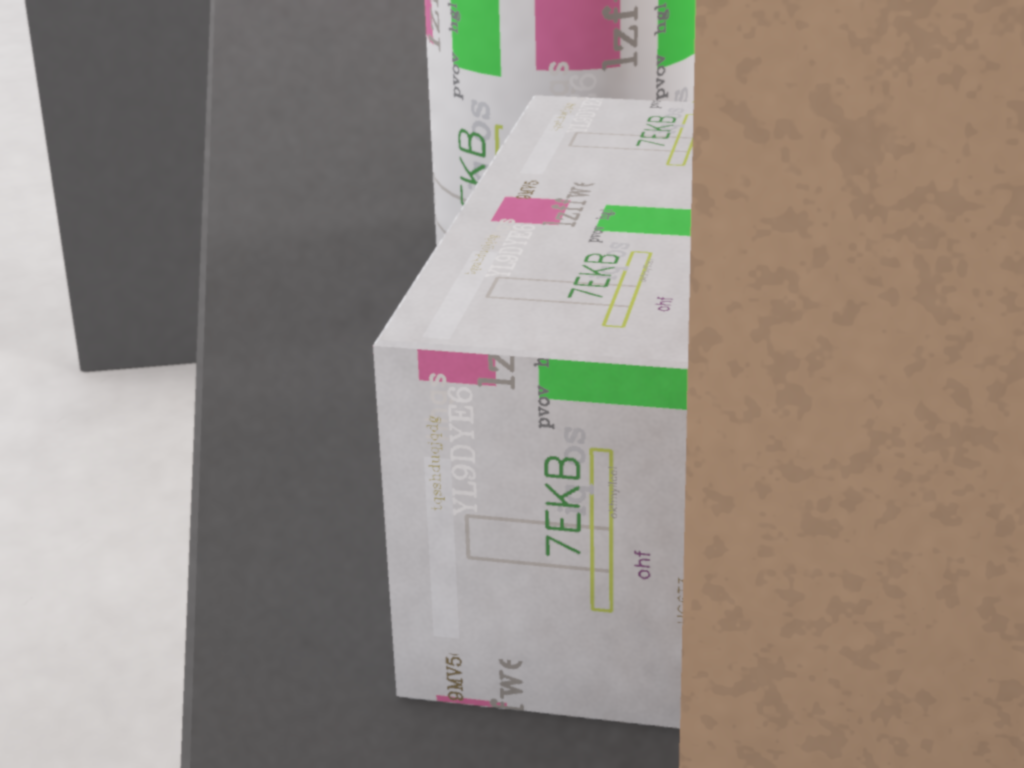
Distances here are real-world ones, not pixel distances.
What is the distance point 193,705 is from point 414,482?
0.063 meters

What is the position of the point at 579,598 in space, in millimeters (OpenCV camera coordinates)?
(12, 37, 312)

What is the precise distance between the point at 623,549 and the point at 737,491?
88 mm

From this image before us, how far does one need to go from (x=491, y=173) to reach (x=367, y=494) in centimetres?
7.9

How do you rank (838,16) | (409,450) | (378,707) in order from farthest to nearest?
(378,707)
(409,450)
(838,16)

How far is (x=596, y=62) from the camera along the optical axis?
448 mm

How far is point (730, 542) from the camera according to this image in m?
0.222

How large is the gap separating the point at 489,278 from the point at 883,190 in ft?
0.426

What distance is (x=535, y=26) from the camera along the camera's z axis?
445 millimetres

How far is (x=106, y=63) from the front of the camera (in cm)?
170.2

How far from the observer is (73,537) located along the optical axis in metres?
1.562

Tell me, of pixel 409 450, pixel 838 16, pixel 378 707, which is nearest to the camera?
pixel 838 16

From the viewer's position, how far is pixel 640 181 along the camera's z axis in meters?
0.359

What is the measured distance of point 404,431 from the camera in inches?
11.96

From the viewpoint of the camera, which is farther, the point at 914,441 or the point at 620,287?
the point at 620,287

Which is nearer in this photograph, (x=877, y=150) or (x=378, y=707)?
(x=877, y=150)

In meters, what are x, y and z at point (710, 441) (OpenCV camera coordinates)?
(0.024, 0.007, 0.216)

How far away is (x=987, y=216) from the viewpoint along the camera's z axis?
7.68 inches

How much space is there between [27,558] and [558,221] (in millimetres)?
1277

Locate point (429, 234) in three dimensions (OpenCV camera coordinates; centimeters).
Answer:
(-2.4, -4.4, 52.8)

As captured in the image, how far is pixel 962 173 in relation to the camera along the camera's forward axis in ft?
0.635

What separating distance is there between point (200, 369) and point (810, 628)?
0.259 m

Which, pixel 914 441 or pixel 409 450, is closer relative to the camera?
pixel 914 441
